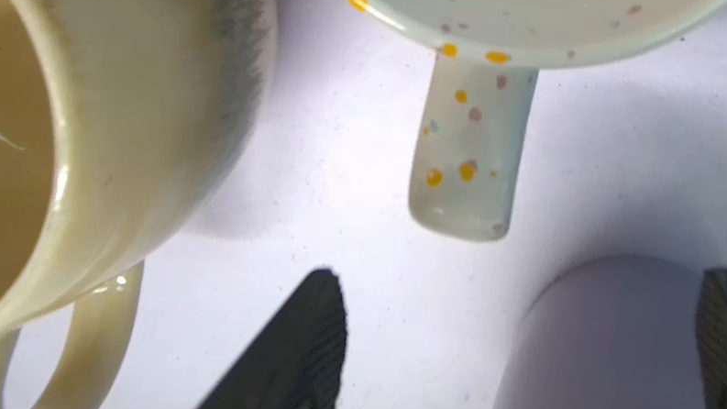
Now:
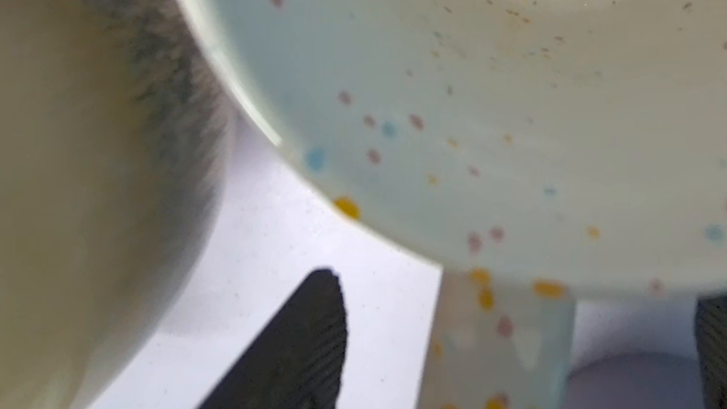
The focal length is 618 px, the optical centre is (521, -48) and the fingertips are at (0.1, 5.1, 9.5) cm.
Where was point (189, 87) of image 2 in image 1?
out of view
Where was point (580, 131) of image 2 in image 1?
out of view
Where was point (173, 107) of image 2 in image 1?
[232, 0]
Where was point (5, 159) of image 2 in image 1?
[118, 8]
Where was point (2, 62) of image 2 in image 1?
out of view
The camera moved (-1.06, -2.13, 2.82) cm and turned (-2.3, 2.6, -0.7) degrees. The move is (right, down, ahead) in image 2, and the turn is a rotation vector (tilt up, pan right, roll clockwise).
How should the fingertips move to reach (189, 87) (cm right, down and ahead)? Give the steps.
In image 1: out of view, so can't triangulate
Depth ≈ 11.3 cm
Right of the camera ≈ -6.1 cm
Down from the camera ≈ 2.3 cm
From the fingertips = (right, down, depth) − fingertips = (-6.1, 2.3, 11.3) − (0.1, 5.1, 9.5) = (-6.2, -2.8, 1.8) cm
Between the fingers? no
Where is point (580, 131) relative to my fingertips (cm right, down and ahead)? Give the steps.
In image 1: out of view, so can't triangulate
Depth ≈ 8.6 cm
Right of the camera ≈ 0.8 cm
Down from the camera ≈ 2.3 cm
From the fingertips = (right, down, depth) − fingertips = (0.8, 2.3, 8.6) − (0.1, 5.1, 9.5) = (0.7, -2.8, -0.9) cm
Between the fingers? no
